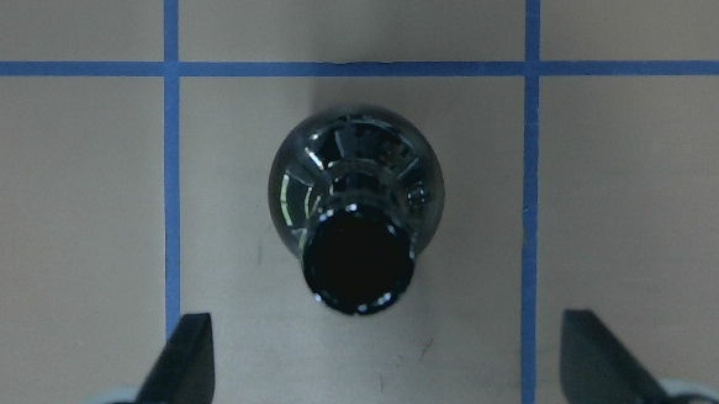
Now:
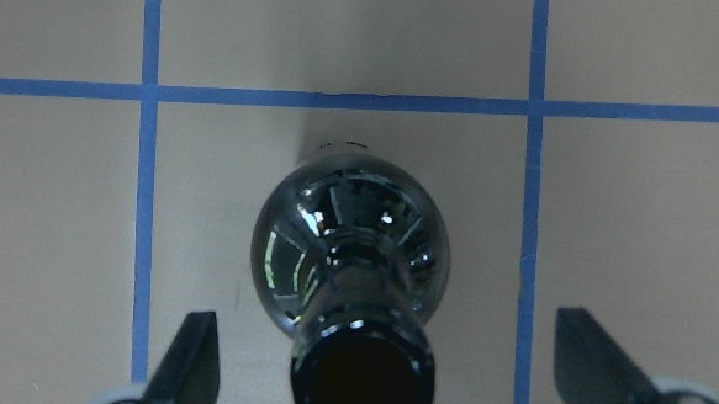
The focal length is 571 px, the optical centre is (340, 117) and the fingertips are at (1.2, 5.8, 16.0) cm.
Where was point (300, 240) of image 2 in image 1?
[308, 178]
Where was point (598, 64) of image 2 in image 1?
[590, 25]
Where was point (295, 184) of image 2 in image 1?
[303, 131]
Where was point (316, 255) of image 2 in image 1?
[321, 187]
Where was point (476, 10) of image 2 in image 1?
out of view
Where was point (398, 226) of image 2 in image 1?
[398, 163]
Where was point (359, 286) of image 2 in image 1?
[355, 190]
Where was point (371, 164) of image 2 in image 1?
[373, 110]
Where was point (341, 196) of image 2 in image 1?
[344, 137]
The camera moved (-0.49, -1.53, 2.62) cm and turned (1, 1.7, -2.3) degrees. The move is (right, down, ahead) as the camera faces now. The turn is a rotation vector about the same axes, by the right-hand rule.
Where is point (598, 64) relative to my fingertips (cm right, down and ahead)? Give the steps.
Match in image 1: (590, 25)
Lens distortion: small
Without the rotation = (590, 25) rotated by (-1, -1.7, 2.3) degrees = (573, 46)
Shift in x = 573 - 598 = -25 px
Pixels from centre = 573 - 340 = 233 px
Depth = (focal length * move right - pixels from centre * move ahead) / shift = (571 * (-0.49) - 233 * 2.62) / (-25) = (-279.79 - 610.46) / (-25) = -890.25 / (-25) = 35.6 cm
Right of the camera = (x - centre x) * depth / focal length = (598 - 340) * 35.6 / 571 = 16.1 cm
Down from the camera = (y - centre y) * depth / focal length = (64 - 117) * 35.6 / 571 = -3.3 cm
From the fingertips = (right, down, depth) - fingertips = (16.1, -3.3, 35.6) - (1.2, 5.8, 16.0) = (14.9, -9.1, 19.6) cm
Between the fingers? no
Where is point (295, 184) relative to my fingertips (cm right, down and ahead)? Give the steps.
Match in image 1: (303, 131)
Lens distortion: small
Without the rotation = (303, 131) rotated by (-1, -1.7, 2.3) degrees = (285, 139)
Shift in y = 139 - 184 = -45 px
Pixels from centre = 139 - 117 = 22 px
Depth = (focal length * move down - pixels from centre * move ahead) / shift = (571 * (-1.53) - 22 * 2.62) / (-45) = (-873.63 - 57.64) / (-45) = -931.27 / (-45) = 20.7 cm
Right of the camera = (x - centre x) * depth / focal length = (295 - 340) * 20.7 / 571 = -1.6 cm
Down from the camera = (y - centre y) * depth / focal length = (184 - 117) * 20.7 / 571 = 2.4 cm
From the fingertips = (right, down, depth) - fingertips = (-1.6, 2.4, 20.7) - (1.2, 5.8, 16.0) = (-2.8, -3.4, 4.7) cm
Between the fingers? no
